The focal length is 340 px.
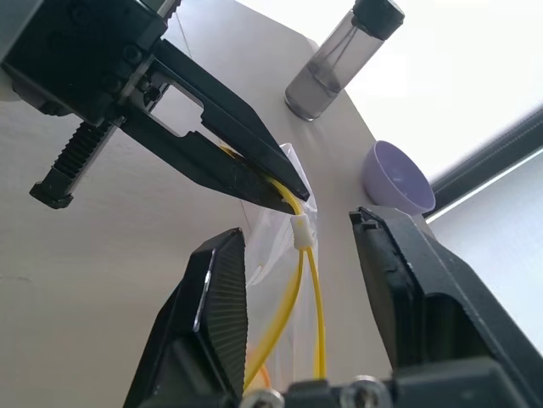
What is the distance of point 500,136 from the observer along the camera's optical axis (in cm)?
72.7

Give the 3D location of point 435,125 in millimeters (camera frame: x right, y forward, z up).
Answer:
(425, 842, 200)

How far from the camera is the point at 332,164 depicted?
0.521 m

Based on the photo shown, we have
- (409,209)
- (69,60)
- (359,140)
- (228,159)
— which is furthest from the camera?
(359,140)

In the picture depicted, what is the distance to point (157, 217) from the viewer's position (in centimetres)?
26.1

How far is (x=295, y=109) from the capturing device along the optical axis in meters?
0.539

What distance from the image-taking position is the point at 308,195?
0.144 meters

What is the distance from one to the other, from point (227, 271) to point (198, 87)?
0.069 metres

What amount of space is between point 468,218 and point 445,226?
5.7cm

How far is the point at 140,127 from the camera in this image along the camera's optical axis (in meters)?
0.117

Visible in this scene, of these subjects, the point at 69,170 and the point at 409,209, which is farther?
the point at 409,209

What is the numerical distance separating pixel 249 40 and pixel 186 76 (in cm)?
51.2

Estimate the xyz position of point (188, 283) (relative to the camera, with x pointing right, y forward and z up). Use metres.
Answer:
(-0.017, 0.072, -0.017)

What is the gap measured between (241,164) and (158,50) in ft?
0.154

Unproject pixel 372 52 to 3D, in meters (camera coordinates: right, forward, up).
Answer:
(0.156, 0.492, 0.225)

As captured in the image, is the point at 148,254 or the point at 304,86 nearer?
the point at 148,254

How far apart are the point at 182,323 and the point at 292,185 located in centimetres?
8.4

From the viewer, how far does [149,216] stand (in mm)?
258

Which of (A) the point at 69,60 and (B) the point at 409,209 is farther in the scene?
(B) the point at 409,209

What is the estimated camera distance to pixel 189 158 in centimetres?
12.1

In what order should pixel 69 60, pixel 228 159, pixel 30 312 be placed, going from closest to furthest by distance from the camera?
pixel 69 60, pixel 228 159, pixel 30 312

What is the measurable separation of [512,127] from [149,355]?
878 mm

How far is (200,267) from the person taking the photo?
76 millimetres
